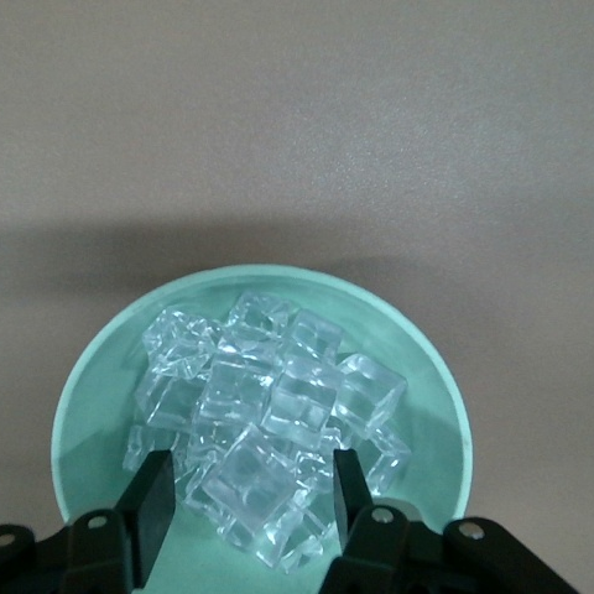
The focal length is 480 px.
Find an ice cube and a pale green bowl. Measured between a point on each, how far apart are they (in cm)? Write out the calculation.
Ice cube: at (251, 482), depth ≈ 18.2 cm
Pale green bowl: at (95, 407), depth ≈ 16.5 cm
Difference in the image plane ≈ 6.2 cm
Depth difference = 18.2 - 16.5 = 1.7 cm
Total distance = √(difference in the image plane² + depth difference²) = √(6.2² + 1.7²) = 6.4 cm
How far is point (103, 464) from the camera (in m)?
0.17
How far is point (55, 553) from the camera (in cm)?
10.8
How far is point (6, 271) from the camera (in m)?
0.20
